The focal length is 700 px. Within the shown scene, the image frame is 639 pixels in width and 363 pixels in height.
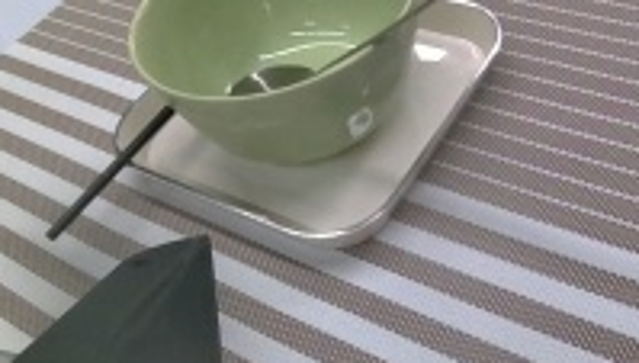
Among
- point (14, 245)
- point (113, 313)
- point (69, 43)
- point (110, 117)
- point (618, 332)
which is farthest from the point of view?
point (69, 43)

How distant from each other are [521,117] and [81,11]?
29.2cm

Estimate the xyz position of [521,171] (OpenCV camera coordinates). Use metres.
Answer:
(0.086, -0.004, 0.288)

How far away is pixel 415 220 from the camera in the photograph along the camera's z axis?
28.6 centimetres

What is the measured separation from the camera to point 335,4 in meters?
0.340

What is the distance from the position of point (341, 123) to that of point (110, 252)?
0.397 ft

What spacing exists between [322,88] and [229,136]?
49 millimetres

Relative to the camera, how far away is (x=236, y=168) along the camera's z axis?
0.329 m

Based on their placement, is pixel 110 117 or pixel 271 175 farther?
pixel 110 117

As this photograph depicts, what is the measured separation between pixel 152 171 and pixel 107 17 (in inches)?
6.69

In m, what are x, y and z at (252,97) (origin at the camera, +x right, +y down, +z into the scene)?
(-0.023, -0.029, 0.255)

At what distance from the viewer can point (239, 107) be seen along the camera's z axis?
10.26 inches

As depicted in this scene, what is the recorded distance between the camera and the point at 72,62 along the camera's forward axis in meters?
0.427

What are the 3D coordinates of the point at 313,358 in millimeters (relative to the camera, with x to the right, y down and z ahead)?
(-2, 66, 258)

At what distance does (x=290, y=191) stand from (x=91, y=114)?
0.138 m

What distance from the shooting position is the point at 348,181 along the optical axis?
304mm

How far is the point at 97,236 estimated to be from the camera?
32.9 cm

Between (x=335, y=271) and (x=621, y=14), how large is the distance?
0.194 m

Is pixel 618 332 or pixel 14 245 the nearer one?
pixel 618 332

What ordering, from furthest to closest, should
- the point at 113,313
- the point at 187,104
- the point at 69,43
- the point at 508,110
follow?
the point at 69,43 → the point at 508,110 → the point at 187,104 → the point at 113,313

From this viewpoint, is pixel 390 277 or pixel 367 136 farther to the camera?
pixel 367 136

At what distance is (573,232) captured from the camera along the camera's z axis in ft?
0.857

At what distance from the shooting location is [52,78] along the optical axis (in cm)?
42.1
